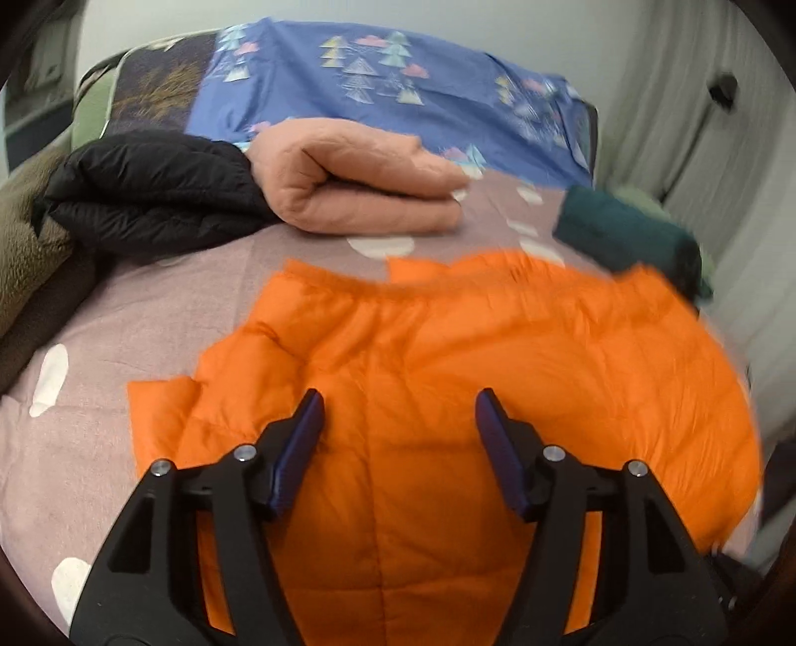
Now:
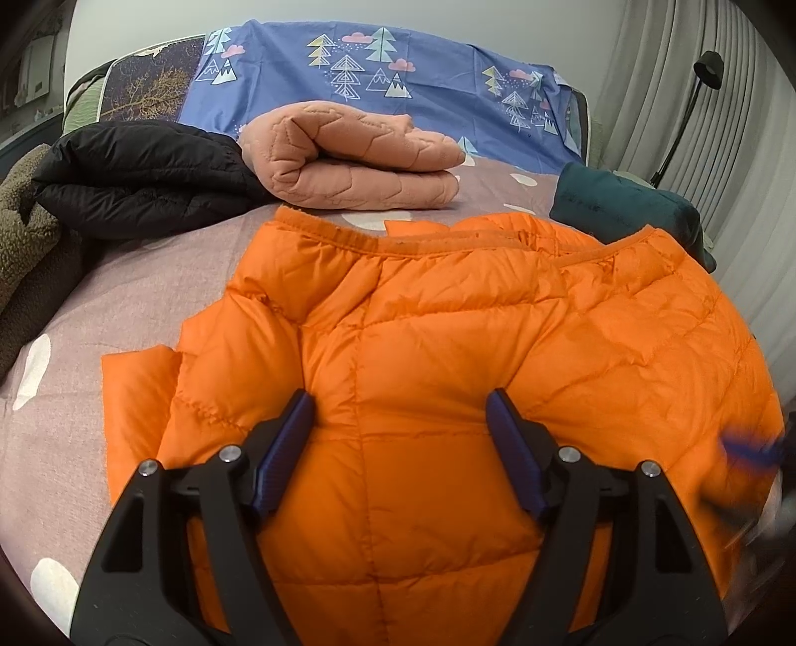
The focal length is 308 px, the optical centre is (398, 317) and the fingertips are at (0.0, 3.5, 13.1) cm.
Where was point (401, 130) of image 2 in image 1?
[409, 158]
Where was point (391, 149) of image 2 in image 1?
[398, 178]
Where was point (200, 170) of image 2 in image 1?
[211, 192]
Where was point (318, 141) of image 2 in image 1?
[327, 168]
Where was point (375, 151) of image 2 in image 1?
[383, 179]
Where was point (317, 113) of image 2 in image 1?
[327, 142]
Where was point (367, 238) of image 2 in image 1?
[367, 286]
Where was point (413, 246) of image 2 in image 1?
[410, 291]
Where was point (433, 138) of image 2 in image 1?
[439, 164]
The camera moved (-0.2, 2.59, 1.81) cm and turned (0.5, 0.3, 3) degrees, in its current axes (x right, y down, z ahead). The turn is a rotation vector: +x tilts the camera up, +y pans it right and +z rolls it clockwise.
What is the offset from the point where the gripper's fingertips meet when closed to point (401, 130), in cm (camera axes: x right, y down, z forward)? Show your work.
Match in image 1: (409, 158)
Lens distortion: too large to triangulate
Estimated depth: about 25.8 cm
Right of the camera: about 0.3 cm
Down from the camera: about -18.1 cm
Offset = (right, down, depth) - fingertips = (0.3, -18.1, 25.8) - (0.0, 3.5, 13.1) = (0.3, -21.6, 12.7) cm
Between the fingers? no
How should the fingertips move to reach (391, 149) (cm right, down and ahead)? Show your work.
Match in image 1: (398, 178)
Lens distortion: too large to triangulate
Estimated depth: about 25.9 cm
Right of the camera: about -0.7 cm
Down from the camera: about -15.8 cm
Offset = (right, down, depth) - fingertips = (-0.7, -15.8, 25.9) - (0.0, 3.5, 13.1) = (-0.7, -19.3, 12.8) cm
Between the fingers? no
